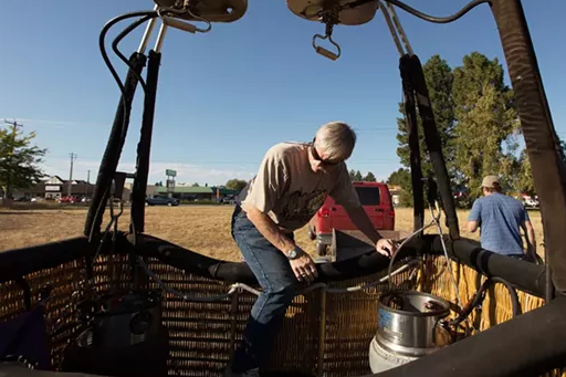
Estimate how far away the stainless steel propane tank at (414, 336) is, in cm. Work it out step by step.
Opposite edges: (394, 290), (394, 367)
True size ≈ 26.9 cm
Size in pixels = 367 − 290 = 77 px
Focal length ≈ 380 px
Distance from the camera = focal length × true size ÷ size in pixels = 380 × 26.9 ÷ 77 = 132.8 cm
